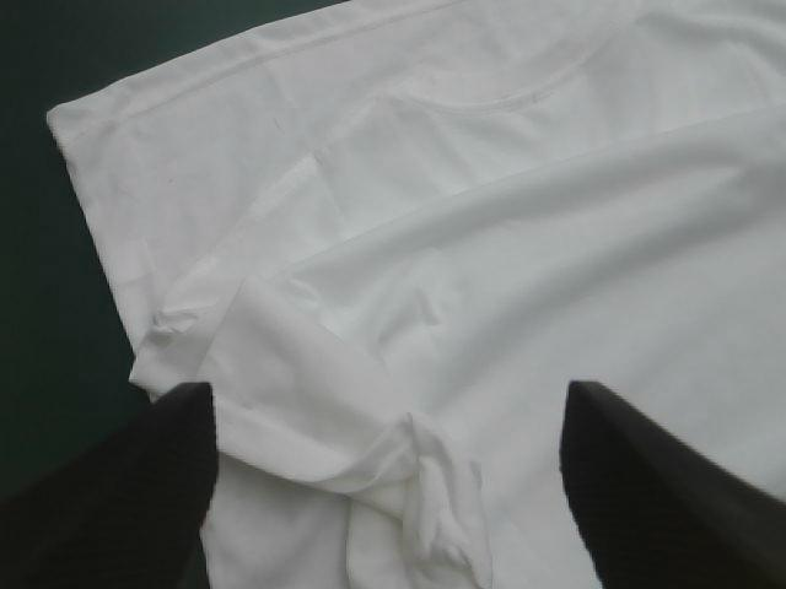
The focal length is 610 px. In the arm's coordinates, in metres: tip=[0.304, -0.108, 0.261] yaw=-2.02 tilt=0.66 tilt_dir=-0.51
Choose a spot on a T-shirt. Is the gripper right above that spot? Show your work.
T-shirt: at (552, 246)
Spot straight below the gripper: (376, 440)
Gap right in the picture ≈ 0.098 m
Gap up in the picture ≈ 0.100 m
Picture right, in the arm's axes = (cos(yaw), sin(yaw)) = (cos(-2.02), sin(-2.02)) = (-0.434, -0.901)
Picture up, in the arm's axes = (-sin(yaw), cos(yaw)) = (0.901, -0.434)
Move = gap right × picture right + gap up × picture up = 0.098 × (-0.434, -0.901) + 0.100 × (0.901, -0.434) = (0.048, -0.132) m
Target = tip + move = (0.304, -0.108) + (0.048, -0.132) = (0.352, -0.240) m
Length of the move = √(0.048² + (-0.132)²) = 0.140 m
Lined up (within 0.02 m)? 0.140 ≥ 0.02, so no
